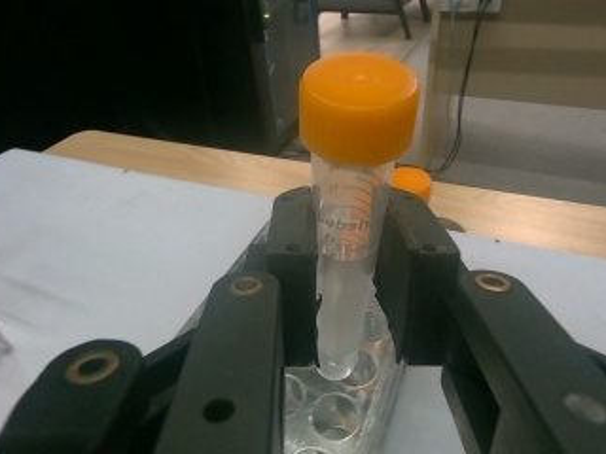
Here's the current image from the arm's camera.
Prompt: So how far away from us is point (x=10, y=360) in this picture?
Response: 28.8 centimeters

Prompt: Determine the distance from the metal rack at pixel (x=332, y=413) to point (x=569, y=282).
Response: 22.6 centimeters

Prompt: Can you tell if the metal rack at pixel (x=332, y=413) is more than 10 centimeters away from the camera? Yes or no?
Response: yes

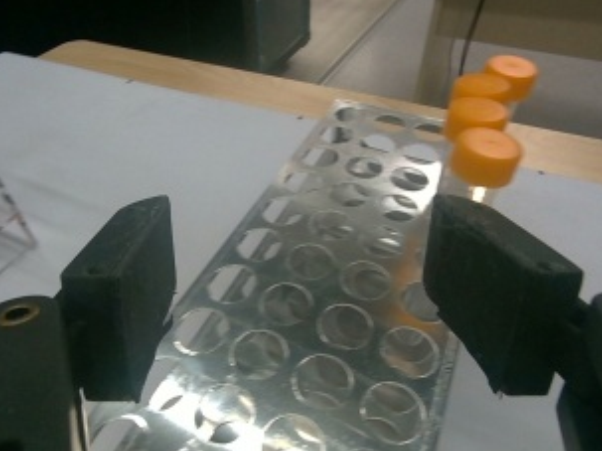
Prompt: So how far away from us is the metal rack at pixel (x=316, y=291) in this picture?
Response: 16.8 centimeters

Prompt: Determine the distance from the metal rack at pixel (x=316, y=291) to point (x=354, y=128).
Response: 12.0 centimeters

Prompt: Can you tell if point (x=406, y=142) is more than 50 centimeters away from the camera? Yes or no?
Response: no

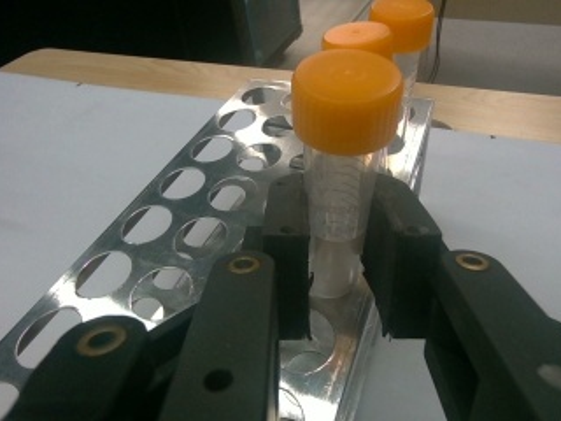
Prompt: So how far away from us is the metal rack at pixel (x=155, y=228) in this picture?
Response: 14.8 centimeters

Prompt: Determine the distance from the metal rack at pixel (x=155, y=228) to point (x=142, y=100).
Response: 26.1 centimeters

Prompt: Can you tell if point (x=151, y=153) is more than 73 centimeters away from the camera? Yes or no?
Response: no

